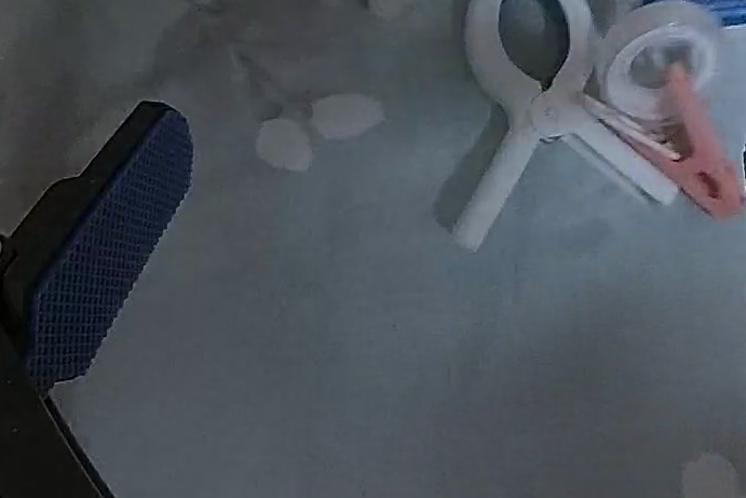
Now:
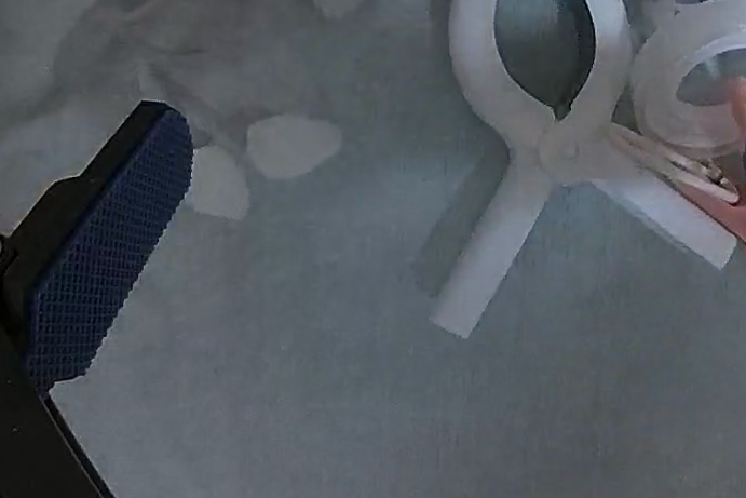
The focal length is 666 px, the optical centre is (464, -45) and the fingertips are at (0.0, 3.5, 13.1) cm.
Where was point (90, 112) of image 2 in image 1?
[186, 89]
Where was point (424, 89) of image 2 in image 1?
[446, 73]
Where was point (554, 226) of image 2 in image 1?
[539, 170]
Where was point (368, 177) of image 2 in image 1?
[403, 138]
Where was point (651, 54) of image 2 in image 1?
[609, 45]
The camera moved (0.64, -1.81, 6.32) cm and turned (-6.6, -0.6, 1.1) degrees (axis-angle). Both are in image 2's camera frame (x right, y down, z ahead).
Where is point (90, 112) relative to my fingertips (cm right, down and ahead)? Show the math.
In image 1: (186, 89)
Lens distortion: too large to triangulate
Estimated depth ≈ 15.2 cm
Right of the camera ≈ -9.9 cm
Down from the camera ≈ 4.1 cm
Offset = (right, down, depth) - fingertips = (-9.9, 4.1, 15.2) - (0.0, 3.5, 13.1) = (-9.9, 0.6, 2.1) cm
Is that point where the fingertips would close? no
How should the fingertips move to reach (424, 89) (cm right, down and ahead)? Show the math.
In image 1: (446, 73)
Lens distortion: small
With the camera's turn undone = (446, 73) rotated by (6.6, 0.6, -1.1) degrees = (455, -5)
Disparity in y = -5 - 89 = -94 px
Pixels from centre = -5 - (-45) = 40 px
Depth = (focal length × move down - pixels from centre × move ahead) / disparity = (666 × (-1.81) - 40 × 6.32) / (-94) = (-1205.46 - 252.8) / (-94) = -1458.26 / (-94) = 15.5 cm
Right of the camera = (x - centre x) × depth / focal length = (424 - 464) × 15.5 / 666 = -0.9 cm
Down from the camera = (y - centre y) × depth / focal length = (89 - (-45)) × 15.5 / 666 = 3.1 cm
Offset = (right, down, depth) - fingertips = (-0.9, 3.1, 15.5) - (0.0, 3.5, 13.1) = (-0.9, -0.4, 2.4) cm
Is that point where the fingertips would close? no
